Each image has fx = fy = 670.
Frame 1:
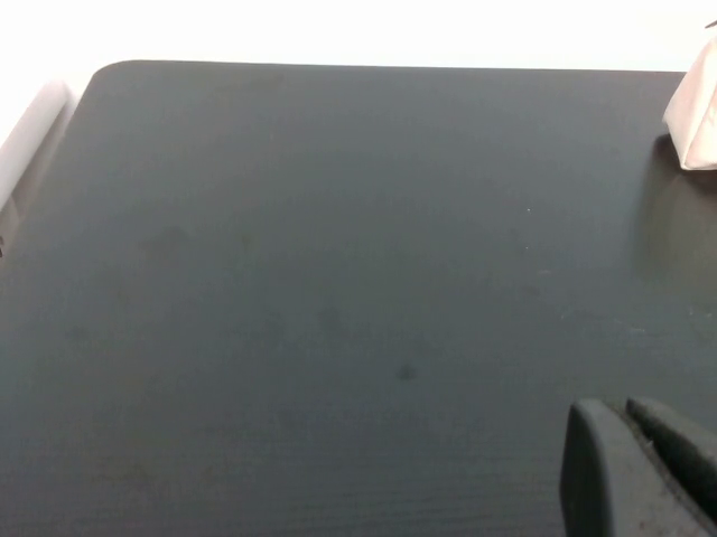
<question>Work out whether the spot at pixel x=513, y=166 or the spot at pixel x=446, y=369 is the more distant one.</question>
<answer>the spot at pixel x=513, y=166</answer>
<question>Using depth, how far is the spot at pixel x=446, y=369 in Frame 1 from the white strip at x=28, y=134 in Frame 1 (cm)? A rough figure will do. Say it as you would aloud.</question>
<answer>thirty-seven centimetres</answer>
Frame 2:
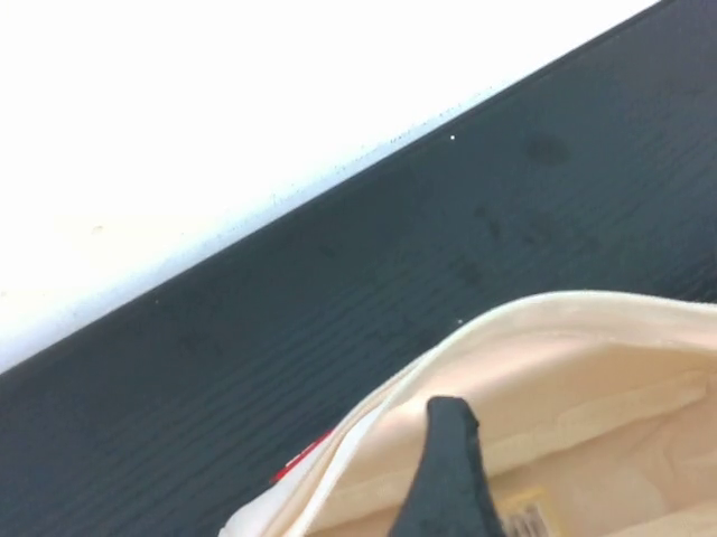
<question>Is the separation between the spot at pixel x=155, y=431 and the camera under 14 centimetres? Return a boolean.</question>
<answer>false</answer>
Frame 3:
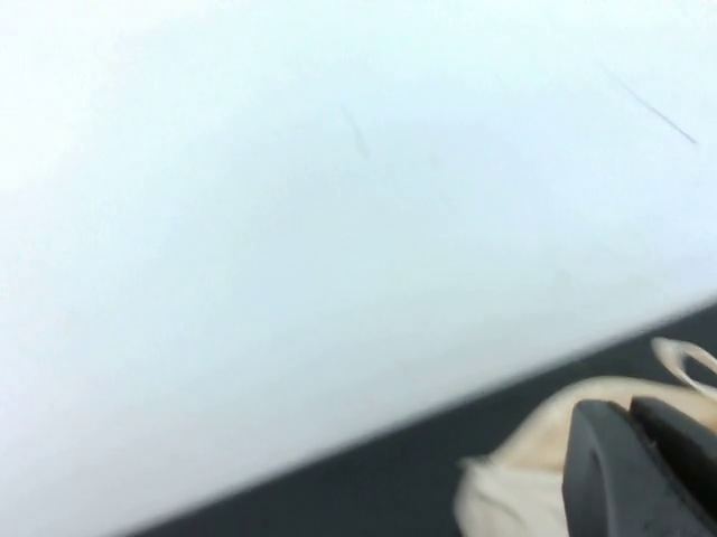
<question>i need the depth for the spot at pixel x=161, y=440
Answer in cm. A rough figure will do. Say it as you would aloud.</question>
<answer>fifty-three centimetres</answer>
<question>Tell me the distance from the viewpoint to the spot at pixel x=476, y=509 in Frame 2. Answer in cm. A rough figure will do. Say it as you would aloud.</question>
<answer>eight centimetres</answer>
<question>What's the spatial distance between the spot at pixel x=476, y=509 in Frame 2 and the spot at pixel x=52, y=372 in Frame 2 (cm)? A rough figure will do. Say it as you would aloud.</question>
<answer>twenty-seven centimetres</answer>
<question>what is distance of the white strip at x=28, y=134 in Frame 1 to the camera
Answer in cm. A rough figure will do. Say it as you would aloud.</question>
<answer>fifty centimetres</answer>
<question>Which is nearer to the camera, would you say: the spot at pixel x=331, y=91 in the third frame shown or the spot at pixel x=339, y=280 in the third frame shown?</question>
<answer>the spot at pixel x=331, y=91 in the third frame shown</answer>
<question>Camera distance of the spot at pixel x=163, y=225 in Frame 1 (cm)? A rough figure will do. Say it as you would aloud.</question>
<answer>thirty-nine centimetres</answer>
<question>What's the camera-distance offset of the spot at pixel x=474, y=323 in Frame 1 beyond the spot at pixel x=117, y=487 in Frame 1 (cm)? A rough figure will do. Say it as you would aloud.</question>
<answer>eight centimetres</answer>
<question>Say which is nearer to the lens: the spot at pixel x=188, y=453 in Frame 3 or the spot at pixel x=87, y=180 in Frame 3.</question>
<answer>the spot at pixel x=87, y=180 in Frame 3</answer>
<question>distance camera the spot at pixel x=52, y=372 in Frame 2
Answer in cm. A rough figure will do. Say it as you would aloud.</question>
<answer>thirty centimetres</answer>
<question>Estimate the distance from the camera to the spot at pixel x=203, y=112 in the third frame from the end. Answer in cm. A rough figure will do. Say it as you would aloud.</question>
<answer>fifty centimetres</answer>
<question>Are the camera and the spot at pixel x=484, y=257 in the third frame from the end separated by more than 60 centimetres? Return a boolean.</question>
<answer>false</answer>
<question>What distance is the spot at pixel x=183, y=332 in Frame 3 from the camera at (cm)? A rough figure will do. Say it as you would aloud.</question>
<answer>forty-eight centimetres</answer>
